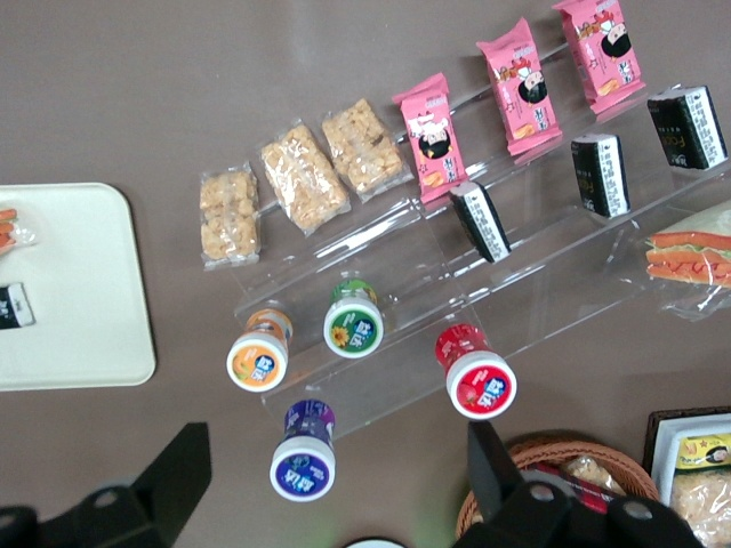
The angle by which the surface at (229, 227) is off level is 22°.
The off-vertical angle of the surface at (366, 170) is 67°.
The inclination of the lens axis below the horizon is 75°.
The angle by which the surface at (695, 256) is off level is 69°.
